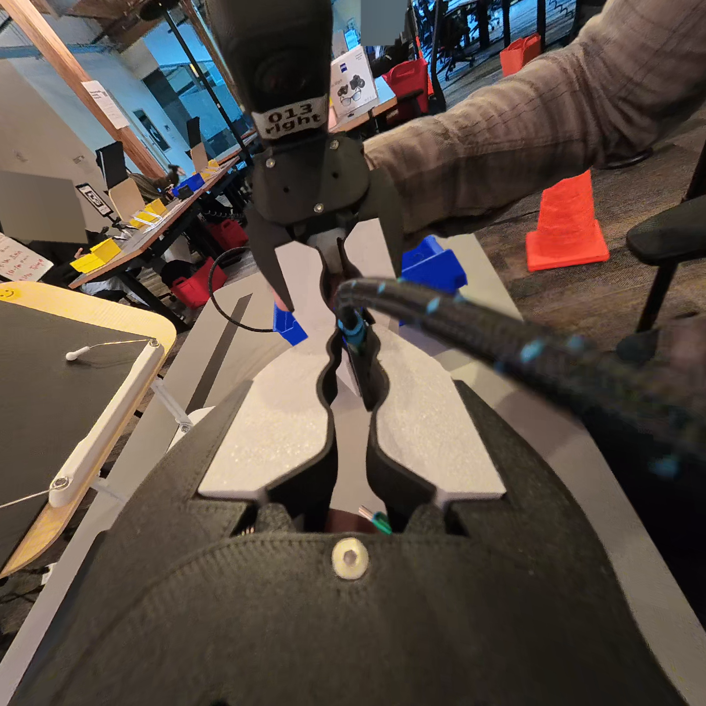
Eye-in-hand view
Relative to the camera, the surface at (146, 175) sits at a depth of 149.3 in.
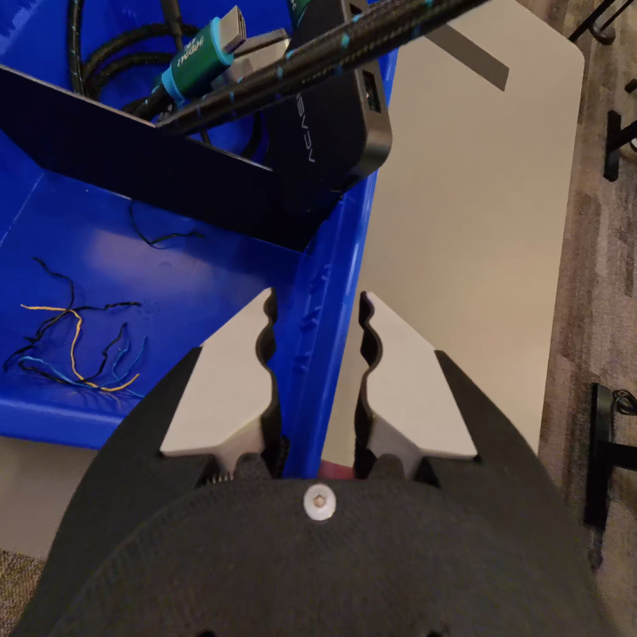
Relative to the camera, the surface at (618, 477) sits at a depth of 44.0 in.
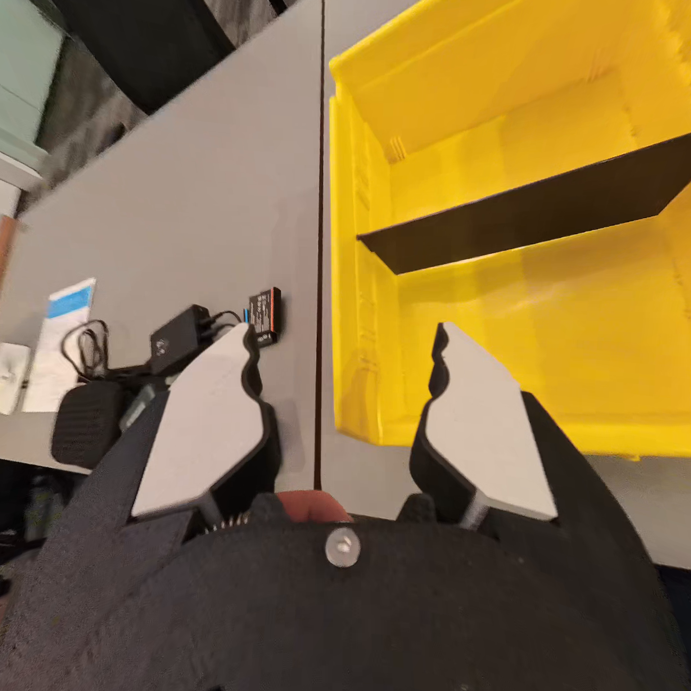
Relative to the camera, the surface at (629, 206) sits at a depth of 7.2 in.
